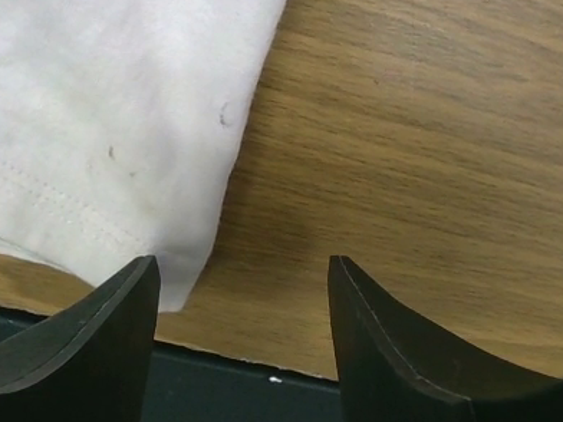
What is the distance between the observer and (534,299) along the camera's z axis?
0.179 metres

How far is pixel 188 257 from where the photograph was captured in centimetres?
15.8

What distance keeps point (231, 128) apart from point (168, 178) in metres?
0.021

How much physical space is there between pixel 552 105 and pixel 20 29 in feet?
0.444

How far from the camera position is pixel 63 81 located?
137mm

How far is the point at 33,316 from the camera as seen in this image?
0.181m

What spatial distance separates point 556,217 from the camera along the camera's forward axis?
0.165m

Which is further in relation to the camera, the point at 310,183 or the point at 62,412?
the point at 310,183

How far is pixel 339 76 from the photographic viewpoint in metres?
0.144

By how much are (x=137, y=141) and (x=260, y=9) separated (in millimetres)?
45

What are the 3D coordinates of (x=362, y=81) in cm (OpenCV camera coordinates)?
(2.1, -3.3, 14.4)

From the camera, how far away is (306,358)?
0.620 feet

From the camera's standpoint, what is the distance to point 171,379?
19.3 centimetres

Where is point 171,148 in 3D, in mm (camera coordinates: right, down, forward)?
(-28, -16, 142)

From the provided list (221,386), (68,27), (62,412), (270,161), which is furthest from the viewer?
(221,386)

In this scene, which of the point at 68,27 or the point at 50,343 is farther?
the point at 68,27

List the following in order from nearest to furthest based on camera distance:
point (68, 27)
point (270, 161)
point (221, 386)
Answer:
point (68, 27), point (270, 161), point (221, 386)

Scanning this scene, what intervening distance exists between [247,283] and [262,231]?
1.9 centimetres

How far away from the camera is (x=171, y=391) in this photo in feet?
0.642

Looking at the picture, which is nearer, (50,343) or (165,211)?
(50,343)

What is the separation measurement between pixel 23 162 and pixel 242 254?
0.066m

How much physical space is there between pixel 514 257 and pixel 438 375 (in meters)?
0.109

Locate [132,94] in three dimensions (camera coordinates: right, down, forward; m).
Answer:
(-0.037, -0.029, 0.138)
